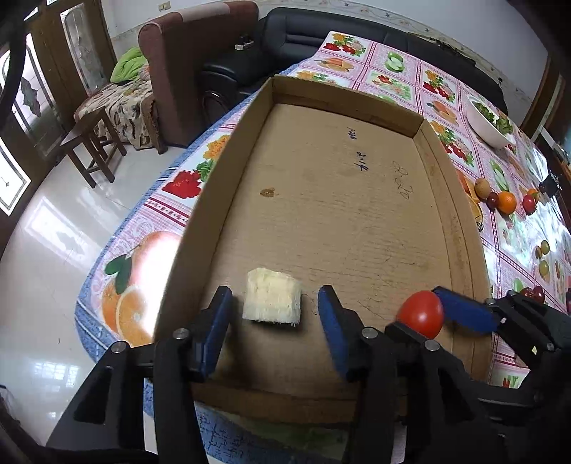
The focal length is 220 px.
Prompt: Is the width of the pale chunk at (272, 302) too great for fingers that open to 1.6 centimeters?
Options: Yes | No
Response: Yes

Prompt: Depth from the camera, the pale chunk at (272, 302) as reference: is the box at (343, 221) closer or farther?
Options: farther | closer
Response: farther

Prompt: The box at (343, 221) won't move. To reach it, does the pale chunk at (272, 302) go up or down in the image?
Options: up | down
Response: up

